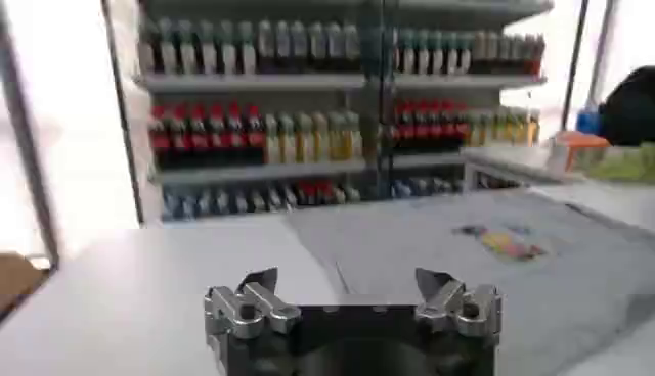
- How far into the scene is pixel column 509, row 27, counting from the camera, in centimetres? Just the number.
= 207.8
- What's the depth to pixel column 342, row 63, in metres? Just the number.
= 1.442
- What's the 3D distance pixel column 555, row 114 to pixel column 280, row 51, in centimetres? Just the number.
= 207.7
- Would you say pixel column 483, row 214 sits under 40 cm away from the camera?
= no
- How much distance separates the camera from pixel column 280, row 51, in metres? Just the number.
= 1.340
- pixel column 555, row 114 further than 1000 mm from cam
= yes
